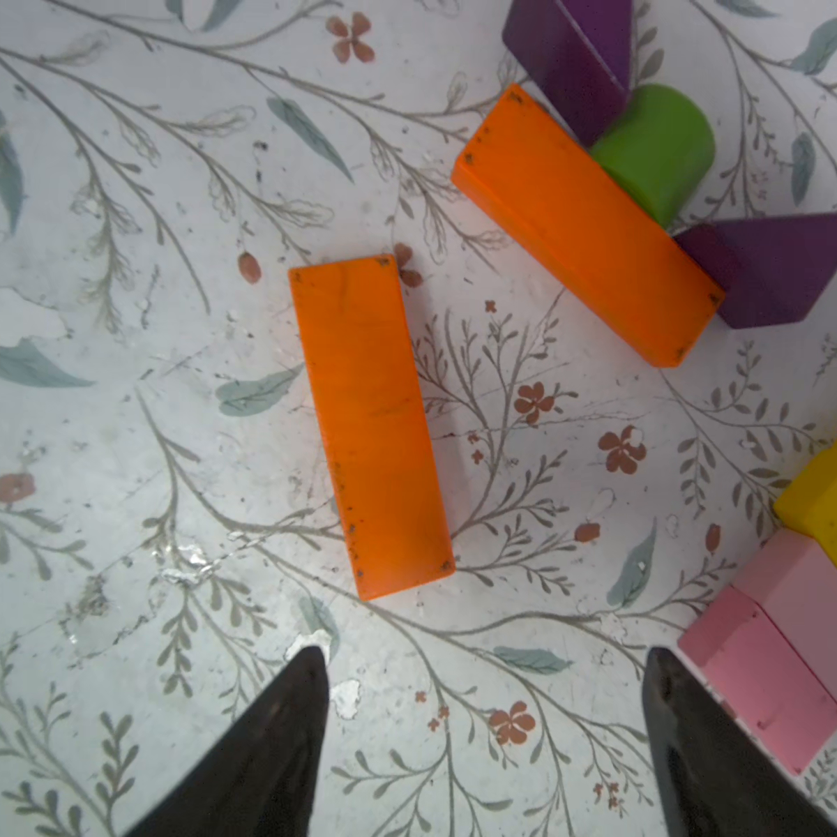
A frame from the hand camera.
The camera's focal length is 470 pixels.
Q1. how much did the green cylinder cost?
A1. i can't tell its price from a photo.

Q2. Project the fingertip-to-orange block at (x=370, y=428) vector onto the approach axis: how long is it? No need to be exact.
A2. 0.05 m

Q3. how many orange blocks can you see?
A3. there are two orange blocks.

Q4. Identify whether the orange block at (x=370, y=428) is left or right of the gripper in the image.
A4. left

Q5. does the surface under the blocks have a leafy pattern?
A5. yes, it does

